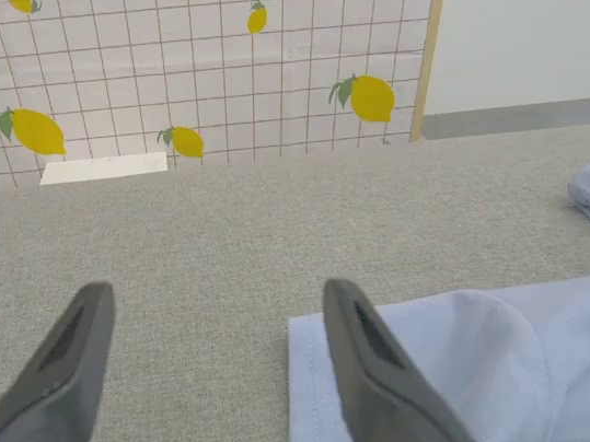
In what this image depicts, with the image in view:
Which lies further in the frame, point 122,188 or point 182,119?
point 182,119

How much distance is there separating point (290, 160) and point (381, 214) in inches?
4.77

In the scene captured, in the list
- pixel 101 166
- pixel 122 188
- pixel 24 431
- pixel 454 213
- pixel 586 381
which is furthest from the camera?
pixel 101 166

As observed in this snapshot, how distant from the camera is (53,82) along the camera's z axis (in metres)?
0.835

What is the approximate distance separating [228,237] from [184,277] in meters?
0.048

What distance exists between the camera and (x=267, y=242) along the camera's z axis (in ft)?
1.128

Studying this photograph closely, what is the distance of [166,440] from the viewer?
0.729ft

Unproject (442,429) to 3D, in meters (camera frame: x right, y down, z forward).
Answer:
(0.020, 0.028, 0.074)

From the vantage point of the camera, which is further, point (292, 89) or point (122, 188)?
point (292, 89)

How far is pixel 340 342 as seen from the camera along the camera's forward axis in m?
0.095

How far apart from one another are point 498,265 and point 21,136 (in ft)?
2.668

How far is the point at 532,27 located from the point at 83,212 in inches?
44.30

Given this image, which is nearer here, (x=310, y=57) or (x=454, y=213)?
(x=454, y=213)

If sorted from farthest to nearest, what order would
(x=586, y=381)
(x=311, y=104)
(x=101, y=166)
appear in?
(x=311, y=104)
(x=101, y=166)
(x=586, y=381)

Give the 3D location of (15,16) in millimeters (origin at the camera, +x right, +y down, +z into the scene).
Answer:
(-422, -315, 769)

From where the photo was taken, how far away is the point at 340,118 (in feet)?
3.311

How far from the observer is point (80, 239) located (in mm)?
347

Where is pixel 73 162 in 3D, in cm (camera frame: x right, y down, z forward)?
(-39.5, -10.9, 91.7)

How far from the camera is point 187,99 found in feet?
2.991

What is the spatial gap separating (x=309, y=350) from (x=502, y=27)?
1131mm

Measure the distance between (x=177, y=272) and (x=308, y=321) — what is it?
0.095 m

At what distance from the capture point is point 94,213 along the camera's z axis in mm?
379

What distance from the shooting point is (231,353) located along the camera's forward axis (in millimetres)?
263
